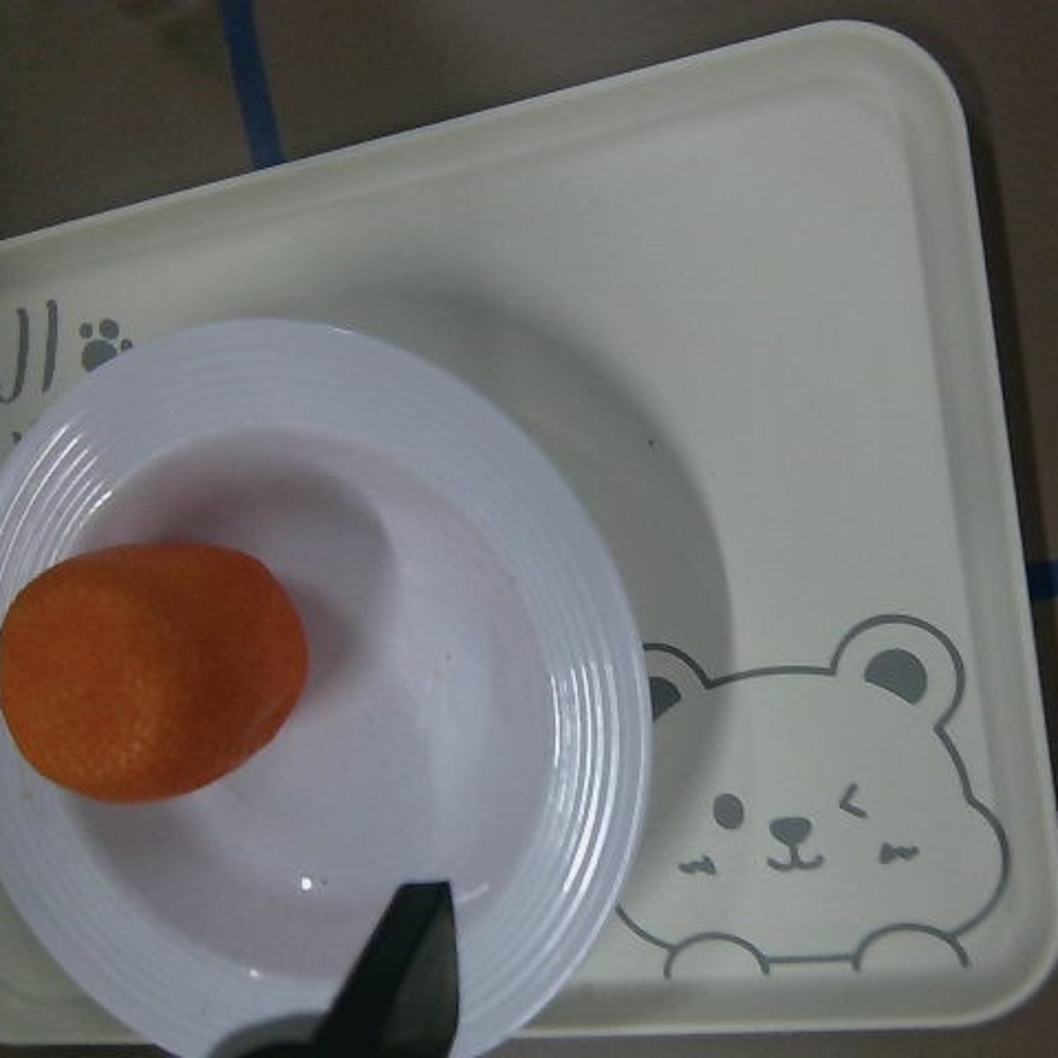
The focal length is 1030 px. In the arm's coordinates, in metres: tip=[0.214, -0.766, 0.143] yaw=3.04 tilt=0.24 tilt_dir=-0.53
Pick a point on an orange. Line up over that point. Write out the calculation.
Orange: pixel (155, 660)
Where the gripper would land: (828, 729)
Offset right in the image: about -0.153 m
Offset up in the image: about 0.028 m
Image right, in the arm's axes = (cos(yaw), sin(yaw)) = (cos(3.04), sin(3.04)) = (-0.995, 0.101)
Image up, in the arm's axes = (-sin(yaw), cos(yaw)) = (-0.101, -0.995)
Move = offset right * image right + offset up * image up = -0.153 * (-0.995, 0.101) + 0.028 * (-0.101, -0.995) = (0.149, -0.043) m
New position = tip + move = (0.214, -0.766) + (0.149, -0.043) = (0.363, -0.809) m
Length of the move = sqrt(0.149^2 + (-0.043)^2) = 0.155 m
Already lined up (within 0.02 m)? 0.155 >= 0.02, so no
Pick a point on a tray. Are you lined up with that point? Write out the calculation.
Tray: pixel (704, 265)
Where the gripper would land: (828, 729)
Offset right in the image: about -0.030 m
Offset up in the image: about 0.127 m
Image right, in the arm's axes = (cos(yaw), sin(yaw)) = (cos(3.04), sin(3.04)) = (-0.995, 0.101)
Image up, in the arm's axes = (-sin(yaw), cos(yaw)) = (-0.101, -0.995)
Move = offset right * image right + offset up * image up = -0.030 * (-0.995, 0.101) + 0.127 * (-0.101, -0.995) = (0.017, -0.129) m
New position = tip + move = (0.214, -0.766) + (0.017, -0.129) = (0.231, -0.895) m
Length of the move = sqrt(0.017^2 + (-0.129)^2) = 0.130 m
Lined up (within 0.02 m)? 0.130 >= 0.02, so no
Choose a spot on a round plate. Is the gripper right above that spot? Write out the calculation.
Round plate: pixel (463, 743)
Where the gripper would land: (828, 729)
Offset right in the image: about -0.109 m
Offset up in the image: about -0.008 m
Image right, in the arm's axes = (cos(yaw), sin(yaw)) = (cos(3.04), sin(3.04)) = (-0.995, 0.101)
Image up, in the arm's axes = (-sin(yaw), cos(yaw)) = (-0.101, -0.995)
Move = offset right * image right + offset up * image up = -0.109 * (-0.995, 0.101) + (-0.008) * (-0.101, -0.995) = (0.109, -0.003) m
New position = tip + move = (0.214, -0.766) + (0.109, -0.003) = (0.323, -0.769) m
Length of the move = sqrt(0.109^2 + (-0.003)^2) = 0.109 m
Lined up (within 0.02 m)? 0.109 >= 0.02, so no
